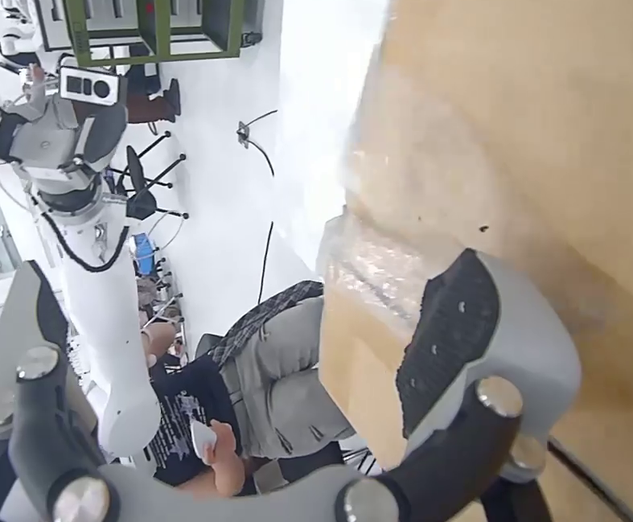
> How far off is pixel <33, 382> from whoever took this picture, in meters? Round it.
~0.07 meters
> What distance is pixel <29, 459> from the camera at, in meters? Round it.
~0.06 meters
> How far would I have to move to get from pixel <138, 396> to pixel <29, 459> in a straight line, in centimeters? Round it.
~53 centimeters
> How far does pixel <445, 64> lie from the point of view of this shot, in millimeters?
~118 millimeters
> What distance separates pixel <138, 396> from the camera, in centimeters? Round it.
~52 centimeters
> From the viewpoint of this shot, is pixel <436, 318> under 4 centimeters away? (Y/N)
N
